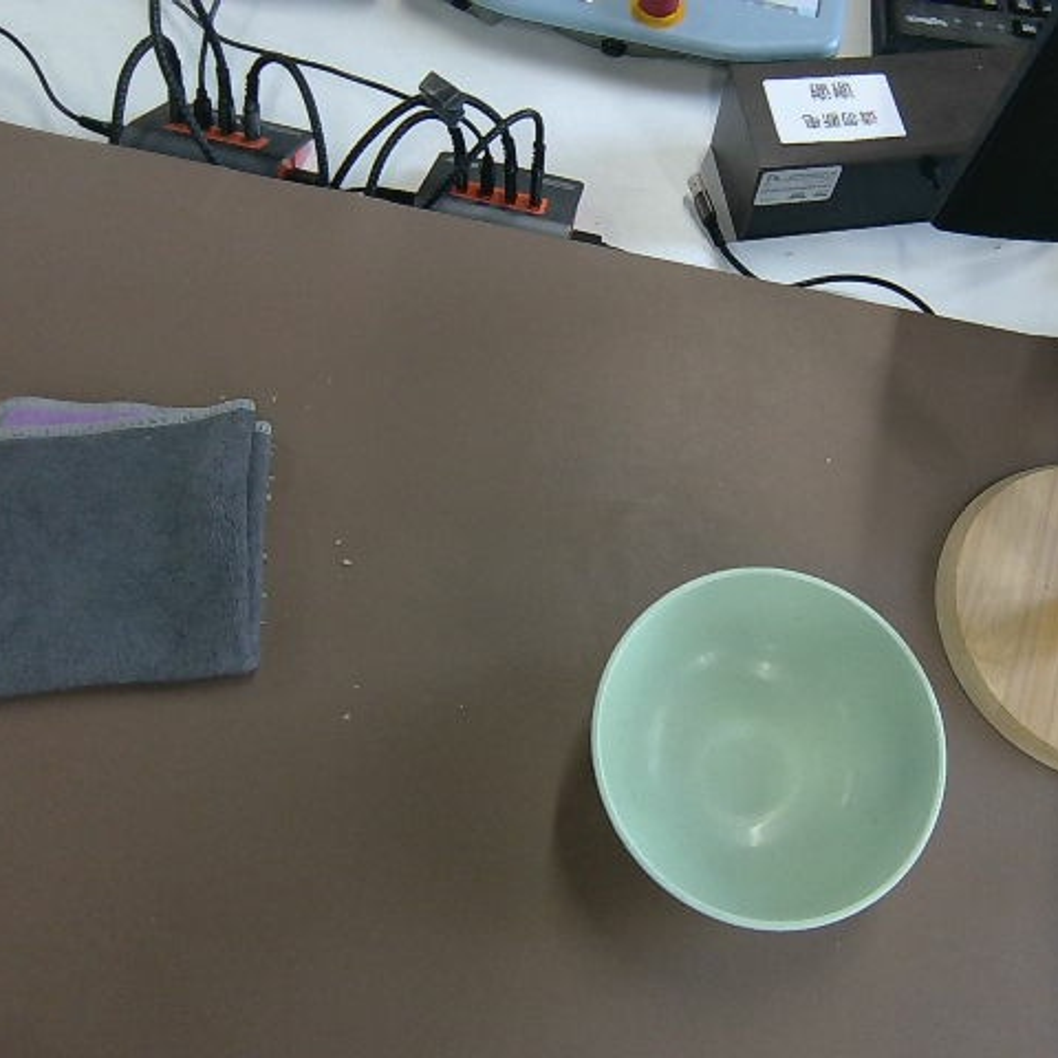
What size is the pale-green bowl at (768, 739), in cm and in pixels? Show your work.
Real size ≈ 13.2 cm
Opposite edges: (768, 569), (768, 929)
Apparent size = 929 - 569 = 360 px
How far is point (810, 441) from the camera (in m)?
0.492
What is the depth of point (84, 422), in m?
0.443
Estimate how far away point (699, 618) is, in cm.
40.7
